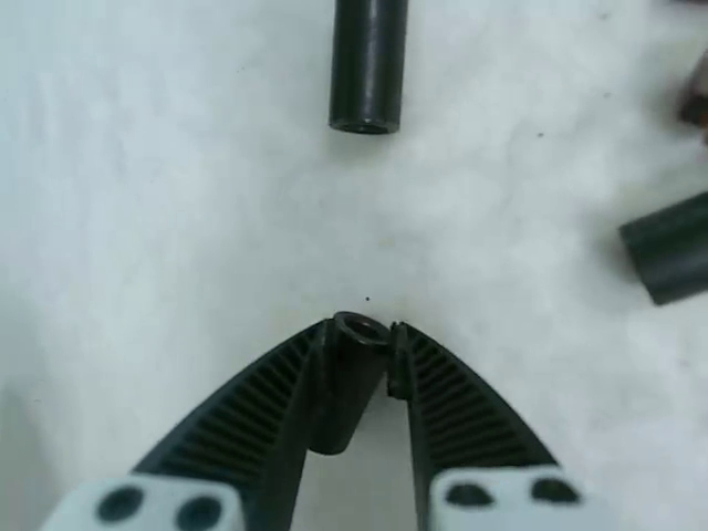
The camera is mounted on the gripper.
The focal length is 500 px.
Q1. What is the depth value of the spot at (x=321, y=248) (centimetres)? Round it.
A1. 15 centimetres

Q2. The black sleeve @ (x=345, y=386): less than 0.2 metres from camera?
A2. yes

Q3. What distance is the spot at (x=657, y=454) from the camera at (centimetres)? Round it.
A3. 12 centimetres

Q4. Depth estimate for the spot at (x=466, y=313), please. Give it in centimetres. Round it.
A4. 14 centimetres

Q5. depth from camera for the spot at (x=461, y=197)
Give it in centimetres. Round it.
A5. 13 centimetres

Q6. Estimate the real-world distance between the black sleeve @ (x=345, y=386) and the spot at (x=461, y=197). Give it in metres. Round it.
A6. 0.06 metres

